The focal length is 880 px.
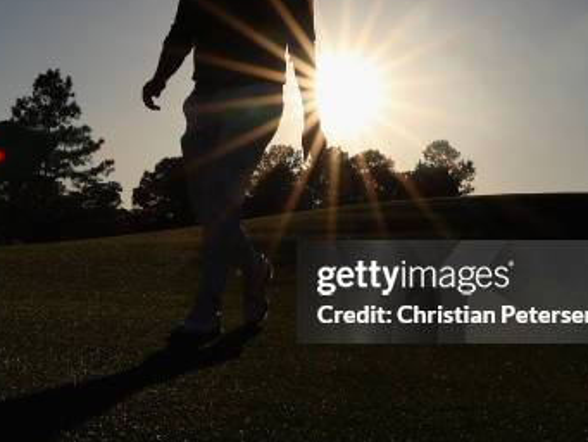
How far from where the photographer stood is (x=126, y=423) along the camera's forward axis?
2.94 meters

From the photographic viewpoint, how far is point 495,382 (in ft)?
13.8

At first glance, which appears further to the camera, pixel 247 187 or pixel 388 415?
pixel 247 187

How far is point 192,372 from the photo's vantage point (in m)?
4.02

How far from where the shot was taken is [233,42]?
5103mm

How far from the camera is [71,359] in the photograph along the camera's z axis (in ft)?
14.1

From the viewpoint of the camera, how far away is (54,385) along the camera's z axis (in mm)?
3601

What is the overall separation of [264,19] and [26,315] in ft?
9.06

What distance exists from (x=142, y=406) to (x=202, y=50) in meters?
2.52

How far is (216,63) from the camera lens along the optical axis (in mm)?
5056

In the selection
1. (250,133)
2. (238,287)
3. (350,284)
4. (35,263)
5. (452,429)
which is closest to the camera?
(452,429)

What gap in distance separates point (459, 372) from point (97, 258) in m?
9.44

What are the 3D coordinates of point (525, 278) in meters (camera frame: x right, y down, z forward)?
(2.24, 0.56, 8.89)

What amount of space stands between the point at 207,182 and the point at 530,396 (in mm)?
2135

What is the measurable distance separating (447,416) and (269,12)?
2.79 m

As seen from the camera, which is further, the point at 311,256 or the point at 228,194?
the point at 311,256

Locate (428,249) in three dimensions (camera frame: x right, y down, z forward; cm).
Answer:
(199, 42, 1342)

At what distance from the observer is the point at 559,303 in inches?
295

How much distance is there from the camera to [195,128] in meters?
5.08

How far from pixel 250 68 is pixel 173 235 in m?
20.0

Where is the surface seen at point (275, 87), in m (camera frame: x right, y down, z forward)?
(-0.11, -0.79, 5.15)

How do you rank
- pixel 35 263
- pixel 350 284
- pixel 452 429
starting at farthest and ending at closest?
pixel 35 263 → pixel 350 284 → pixel 452 429
